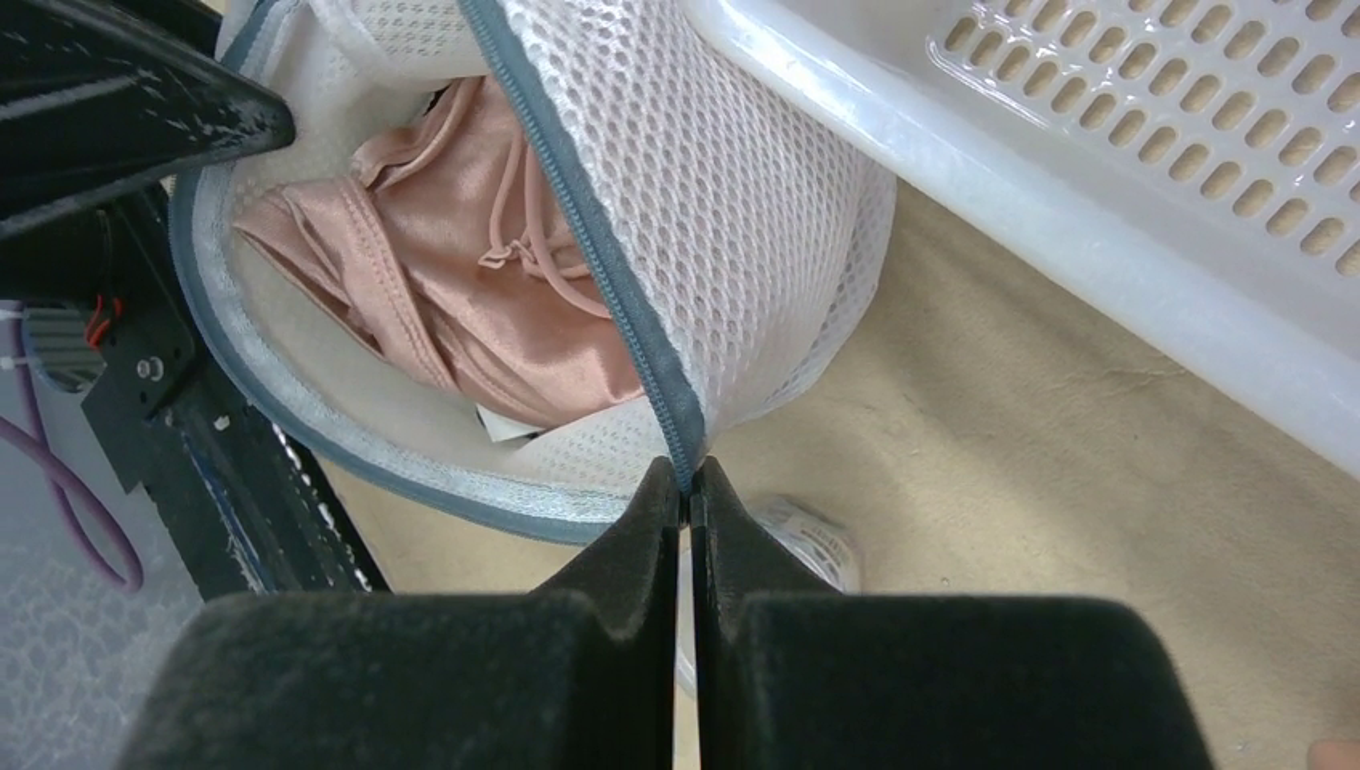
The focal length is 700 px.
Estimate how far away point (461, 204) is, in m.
0.195
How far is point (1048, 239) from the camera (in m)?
0.119
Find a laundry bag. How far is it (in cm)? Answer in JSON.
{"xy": [724, 204], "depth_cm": 12.8}
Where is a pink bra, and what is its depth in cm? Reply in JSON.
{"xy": [380, 236], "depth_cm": 18.8}
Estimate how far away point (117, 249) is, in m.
0.377
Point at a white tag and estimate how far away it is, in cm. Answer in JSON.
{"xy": [502, 429], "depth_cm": 19.5}
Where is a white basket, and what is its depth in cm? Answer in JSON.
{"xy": [1131, 129], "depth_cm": 19.7}
